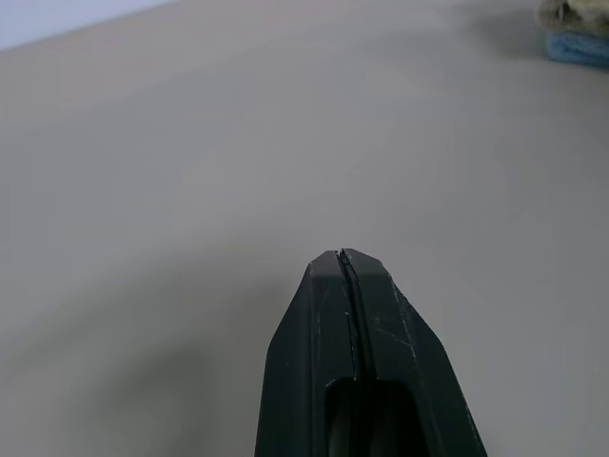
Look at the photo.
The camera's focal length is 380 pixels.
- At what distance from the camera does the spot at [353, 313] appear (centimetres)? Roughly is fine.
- 7 centimetres
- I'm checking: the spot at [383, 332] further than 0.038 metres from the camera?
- yes
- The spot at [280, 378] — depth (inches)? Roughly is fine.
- 2 inches
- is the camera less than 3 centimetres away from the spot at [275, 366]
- no
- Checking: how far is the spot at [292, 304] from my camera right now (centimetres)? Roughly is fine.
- 7 centimetres
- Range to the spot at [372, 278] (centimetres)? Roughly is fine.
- 8 centimetres
